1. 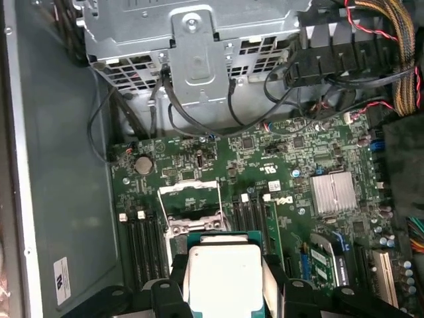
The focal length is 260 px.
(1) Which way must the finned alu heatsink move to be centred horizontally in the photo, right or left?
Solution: left
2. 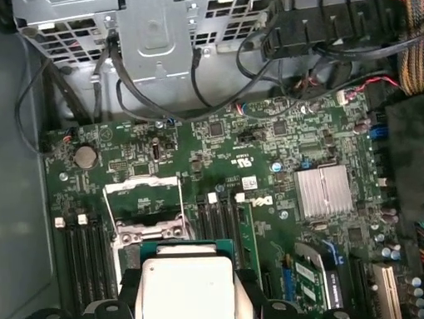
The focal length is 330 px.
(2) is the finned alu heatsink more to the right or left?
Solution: right
